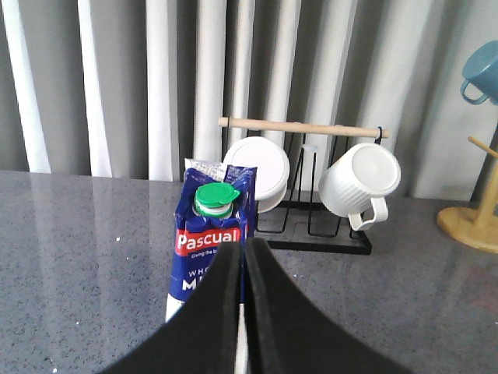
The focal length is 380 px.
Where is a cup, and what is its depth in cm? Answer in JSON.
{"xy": [355, 185], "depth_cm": 48.2}
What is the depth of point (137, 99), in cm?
69.0
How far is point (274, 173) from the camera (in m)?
0.481
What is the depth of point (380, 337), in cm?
42.6
